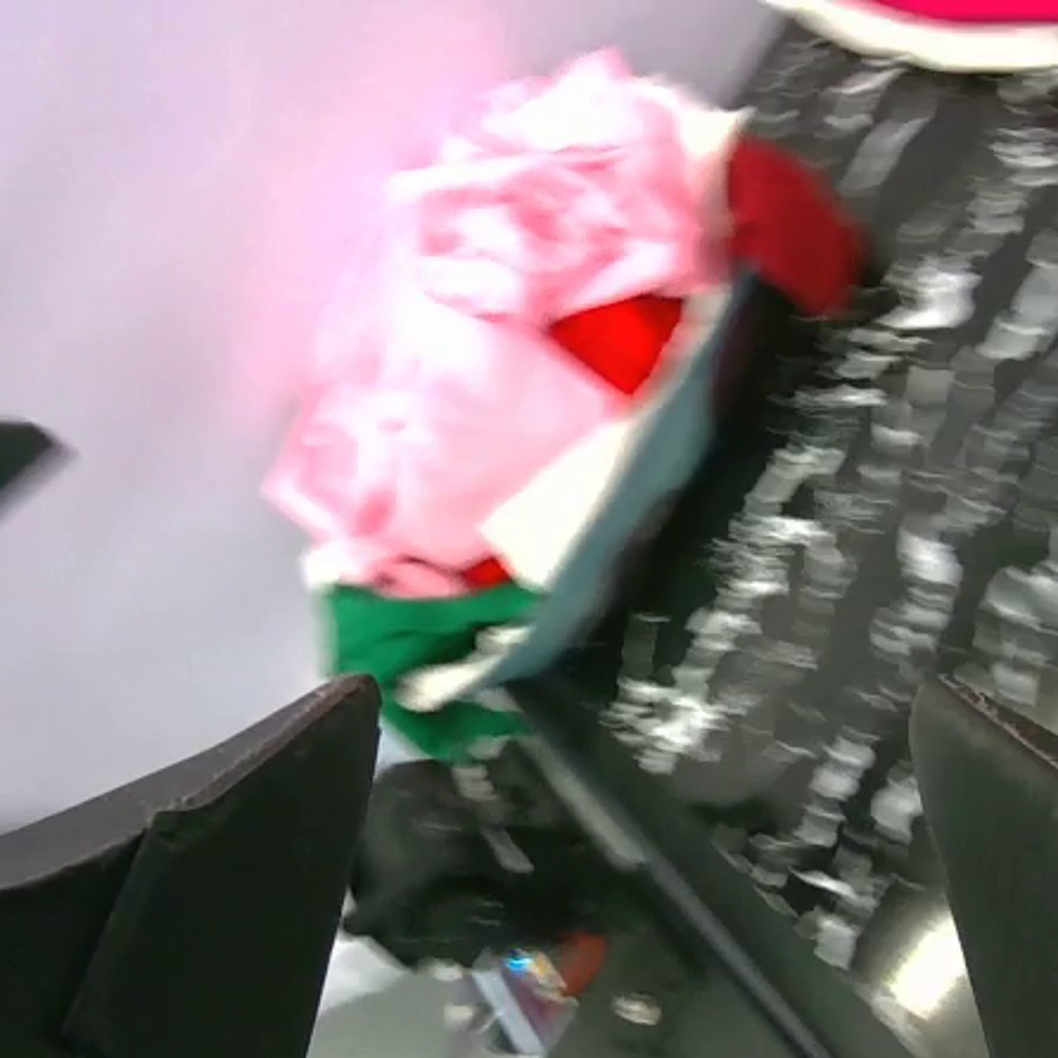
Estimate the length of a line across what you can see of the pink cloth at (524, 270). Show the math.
Actual size ~ 32.3 cm
Edge pixels: (319, 546), (658, 91)
Apparent size = sqrt((658 - 319)**2 + (546 - 91)**2) = 567 px
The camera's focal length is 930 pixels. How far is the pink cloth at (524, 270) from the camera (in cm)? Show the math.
Distance = focal length * actual size / apparent size = 930 * 32.3 / 567 = 53.0 cm
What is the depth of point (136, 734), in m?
0.672
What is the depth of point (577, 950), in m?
0.502
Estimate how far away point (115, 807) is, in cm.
9.3
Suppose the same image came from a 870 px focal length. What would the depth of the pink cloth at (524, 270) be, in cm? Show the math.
Distance = focal length * actual size / apparent size = 870 * 32.3 / 567 = 49.6 cm
